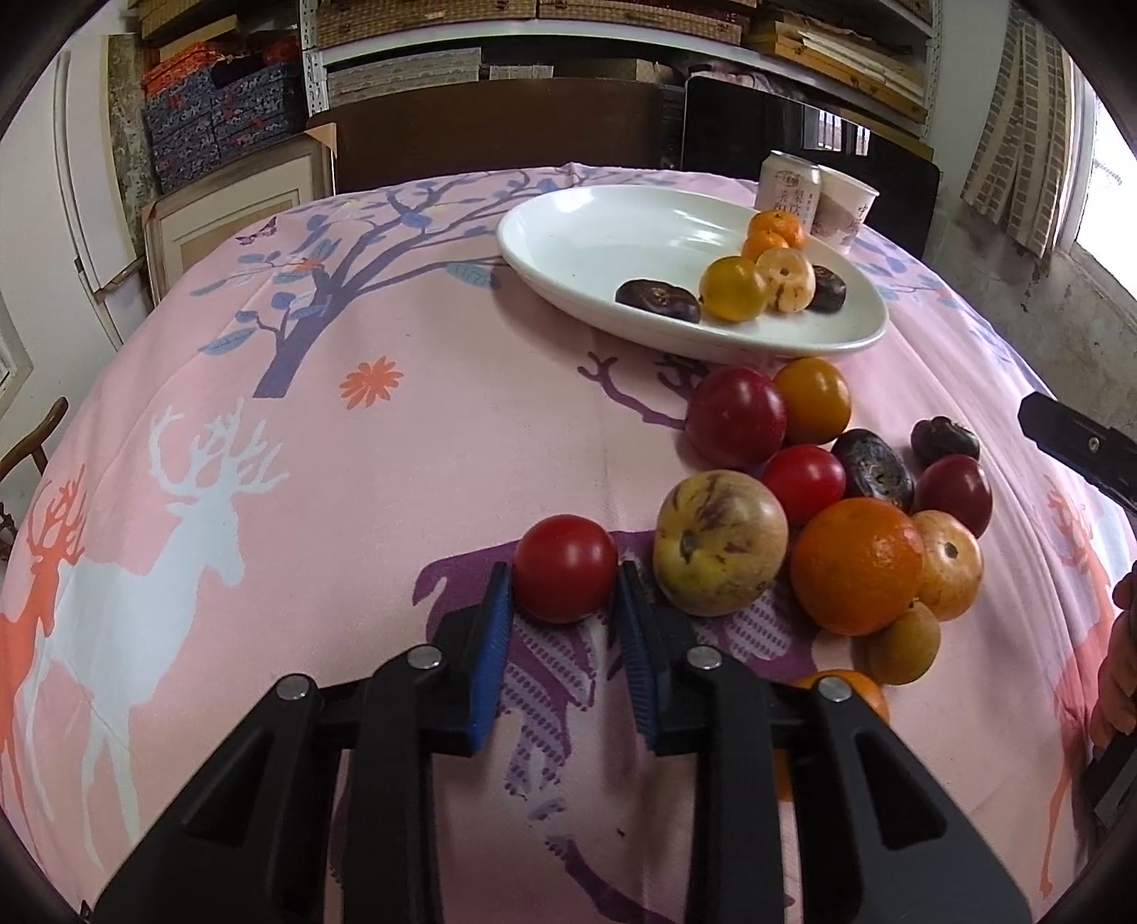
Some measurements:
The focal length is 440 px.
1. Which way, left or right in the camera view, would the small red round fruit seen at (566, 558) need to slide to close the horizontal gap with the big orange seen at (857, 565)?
Right
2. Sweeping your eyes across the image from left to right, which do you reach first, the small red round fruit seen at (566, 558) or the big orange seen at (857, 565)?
The small red round fruit
